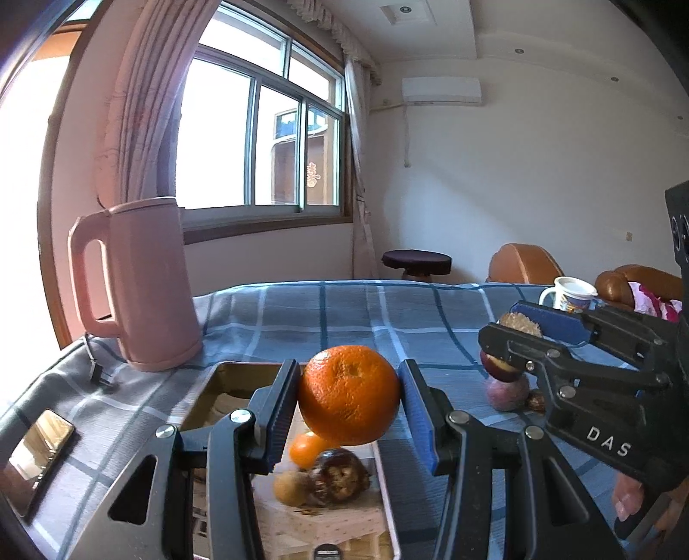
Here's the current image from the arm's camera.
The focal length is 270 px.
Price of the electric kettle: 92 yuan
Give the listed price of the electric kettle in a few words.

92 yuan

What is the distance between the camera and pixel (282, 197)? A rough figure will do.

1.74 m.

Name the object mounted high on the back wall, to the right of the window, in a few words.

A white air conditioner

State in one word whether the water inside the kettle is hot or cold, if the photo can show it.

Unknown

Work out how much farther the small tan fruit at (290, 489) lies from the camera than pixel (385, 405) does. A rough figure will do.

0.04 m.

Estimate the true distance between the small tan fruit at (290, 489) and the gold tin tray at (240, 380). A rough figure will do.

0.14 m.

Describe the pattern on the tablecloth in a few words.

Plaid, with crossing pale lines

